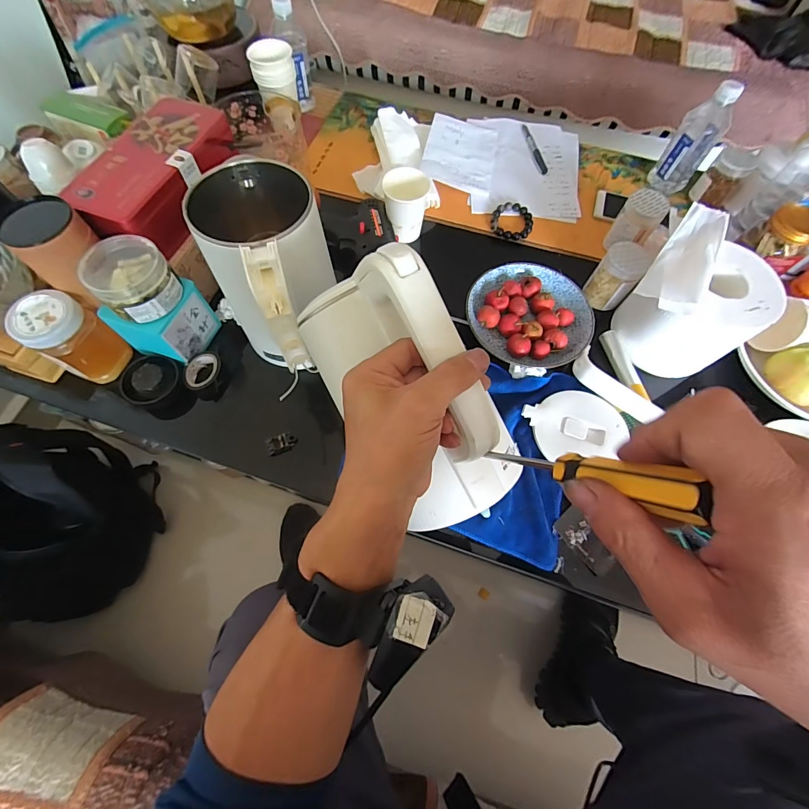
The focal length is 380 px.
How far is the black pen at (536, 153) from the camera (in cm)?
71.5
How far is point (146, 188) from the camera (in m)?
0.452
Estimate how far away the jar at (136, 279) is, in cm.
43.6
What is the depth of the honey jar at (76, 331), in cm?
47.0
